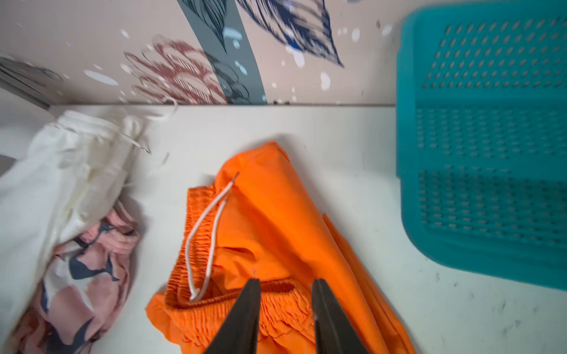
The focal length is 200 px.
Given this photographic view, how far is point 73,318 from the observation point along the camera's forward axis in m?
0.266

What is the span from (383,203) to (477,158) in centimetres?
12.8

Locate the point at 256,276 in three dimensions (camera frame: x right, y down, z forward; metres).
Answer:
(-0.030, 0.106, 0.222)

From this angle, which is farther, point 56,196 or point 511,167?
point 56,196

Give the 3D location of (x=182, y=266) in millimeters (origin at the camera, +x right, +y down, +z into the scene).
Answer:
(-128, 108, 252)

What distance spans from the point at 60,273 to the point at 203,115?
11.96 inches

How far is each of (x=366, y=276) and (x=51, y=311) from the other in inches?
16.38

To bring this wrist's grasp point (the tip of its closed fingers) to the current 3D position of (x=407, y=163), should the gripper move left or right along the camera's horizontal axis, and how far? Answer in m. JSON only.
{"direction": "right", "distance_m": 0.111}

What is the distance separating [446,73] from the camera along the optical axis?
0.862 ft

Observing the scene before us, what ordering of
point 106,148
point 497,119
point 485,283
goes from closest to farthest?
point 485,283 → point 497,119 → point 106,148

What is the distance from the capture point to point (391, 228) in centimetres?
24.9

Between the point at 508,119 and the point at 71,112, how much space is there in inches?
26.73

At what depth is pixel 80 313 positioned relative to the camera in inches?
10.54

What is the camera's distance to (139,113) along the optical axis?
415mm

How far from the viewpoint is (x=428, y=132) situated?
276 millimetres

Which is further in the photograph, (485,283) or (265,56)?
(265,56)

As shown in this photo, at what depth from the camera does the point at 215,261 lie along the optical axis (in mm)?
251

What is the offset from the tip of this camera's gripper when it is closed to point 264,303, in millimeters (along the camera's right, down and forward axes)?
(-20, 72, 109)

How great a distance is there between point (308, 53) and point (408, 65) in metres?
0.141

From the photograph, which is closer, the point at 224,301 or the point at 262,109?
the point at 224,301

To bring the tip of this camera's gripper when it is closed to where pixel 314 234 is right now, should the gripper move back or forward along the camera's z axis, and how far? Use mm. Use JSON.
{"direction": "forward", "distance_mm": 130}

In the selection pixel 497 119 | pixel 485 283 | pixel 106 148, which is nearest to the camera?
pixel 485 283

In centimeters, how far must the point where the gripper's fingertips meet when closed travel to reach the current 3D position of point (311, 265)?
14.2

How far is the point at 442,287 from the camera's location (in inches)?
8.65

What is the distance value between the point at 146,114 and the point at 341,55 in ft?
1.283

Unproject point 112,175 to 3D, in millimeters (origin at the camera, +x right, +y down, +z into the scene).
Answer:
(-282, -1, 326)

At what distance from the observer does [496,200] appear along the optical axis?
23.2 cm
